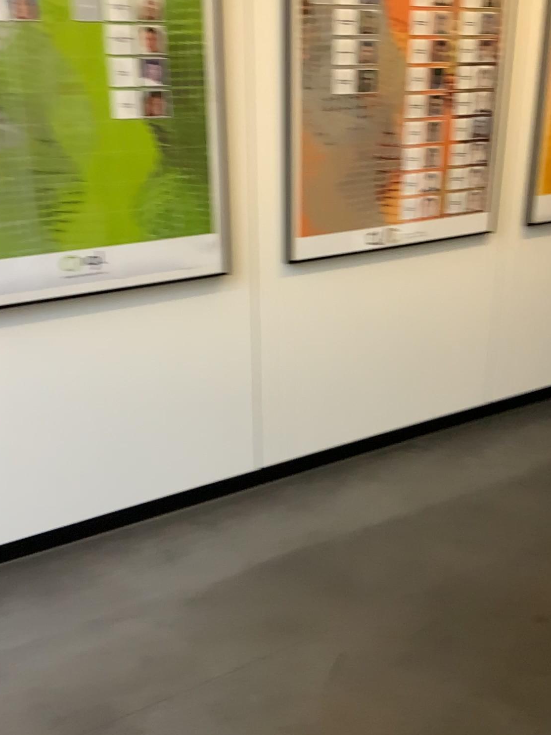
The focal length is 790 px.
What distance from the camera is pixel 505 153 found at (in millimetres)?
2962

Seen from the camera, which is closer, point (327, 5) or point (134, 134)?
point (134, 134)

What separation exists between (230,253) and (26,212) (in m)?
0.66

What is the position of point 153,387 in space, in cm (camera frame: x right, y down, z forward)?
(-40, 6, 259)

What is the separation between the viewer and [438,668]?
210 centimetres

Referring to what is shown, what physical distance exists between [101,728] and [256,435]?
3.81ft

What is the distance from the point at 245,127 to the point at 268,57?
8.7 inches

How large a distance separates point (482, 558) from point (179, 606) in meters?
0.97

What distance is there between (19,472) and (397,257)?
1.50 metres

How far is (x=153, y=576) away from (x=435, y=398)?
4.51 ft

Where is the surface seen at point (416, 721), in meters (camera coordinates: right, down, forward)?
(0.34, 0.85, 1.94)

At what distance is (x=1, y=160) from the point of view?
2103 millimetres

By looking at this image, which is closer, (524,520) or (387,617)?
(387,617)

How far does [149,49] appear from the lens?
218 cm

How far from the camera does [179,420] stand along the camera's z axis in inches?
106

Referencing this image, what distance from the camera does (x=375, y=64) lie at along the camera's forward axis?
2548mm

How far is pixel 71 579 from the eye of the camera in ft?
8.08

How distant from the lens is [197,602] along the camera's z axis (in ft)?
7.75

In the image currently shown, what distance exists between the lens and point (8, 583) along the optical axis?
8.05ft

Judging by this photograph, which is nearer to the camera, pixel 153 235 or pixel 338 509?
pixel 153 235

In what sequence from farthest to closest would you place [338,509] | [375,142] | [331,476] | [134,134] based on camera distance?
1. [331,476]
2. [338,509]
3. [375,142]
4. [134,134]

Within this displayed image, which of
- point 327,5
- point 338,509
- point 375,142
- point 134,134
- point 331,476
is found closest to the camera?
point 134,134

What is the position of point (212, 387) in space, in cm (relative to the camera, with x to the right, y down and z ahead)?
(-21, 7, 270)
